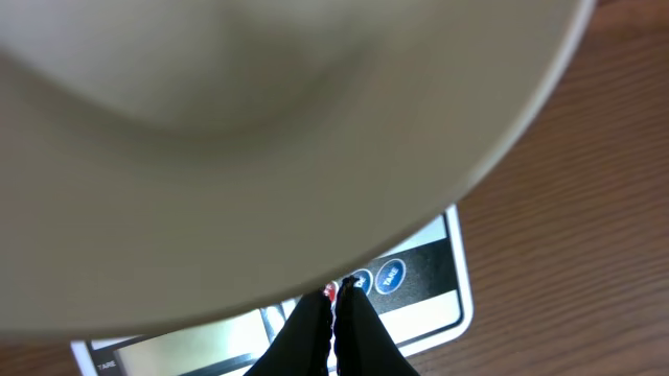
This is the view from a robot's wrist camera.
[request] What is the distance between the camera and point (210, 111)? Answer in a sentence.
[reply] Measured from the camera, point (210, 111) is 4.5 inches away.
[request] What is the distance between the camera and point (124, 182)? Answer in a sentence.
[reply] Measured from the camera, point (124, 182) is 3.3 inches away.
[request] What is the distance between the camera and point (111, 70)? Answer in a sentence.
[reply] Measured from the camera, point (111, 70) is 4.2 inches away.
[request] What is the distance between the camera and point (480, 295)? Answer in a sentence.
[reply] Measured from the camera, point (480, 295) is 6.4 inches away.
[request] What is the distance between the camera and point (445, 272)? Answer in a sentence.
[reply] Measured from the camera, point (445, 272) is 5.6 inches away.
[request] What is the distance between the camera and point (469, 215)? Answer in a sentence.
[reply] Measured from the camera, point (469, 215) is 6.4 inches away.
